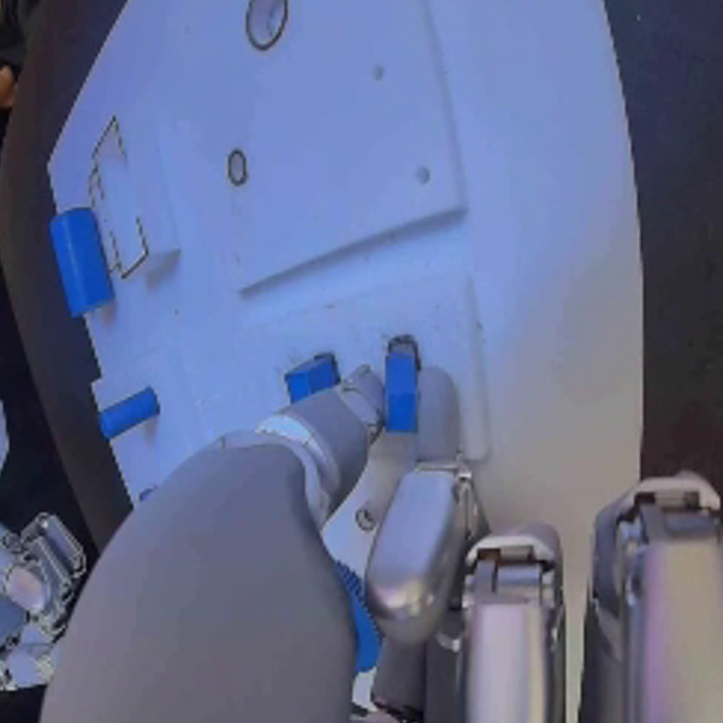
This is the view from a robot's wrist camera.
Operator: Where along the depth axis is the point at <514, 122>, counting from the camera (inches)?
Robot: From the viewpoint of this photo, the point at <514, 122> is 4.5 inches away.
Operator: Where along the depth axis is the point at <517, 63>, counting from the camera (inches)?
Robot: From the viewpoint of this photo, the point at <517, 63> is 4.4 inches away.
Operator: Where along the depth axis is the point at <229, 125>, counting from the camera (inches)?
Robot: From the viewpoint of this photo, the point at <229, 125> is 6.7 inches away.
Operator: Where along the depth axis is the point at <37, 324>, counting from the camera (inches)?
Robot: From the viewpoint of this photo, the point at <37, 324> is 17.5 inches away.
Operator: Where along the depth axis is the point at <605, 205>, counting from the camera (inches)?
Robot: From the viewpoint of this photo, the point at <605, 205> is 4.2 inches away.
Operator: Where along the depth axis is the point at <265, 149>, counting from the camera (inches)?
Robot: From the viewpoint of this photo, the point at <265, 149> is 6.3 inches away.
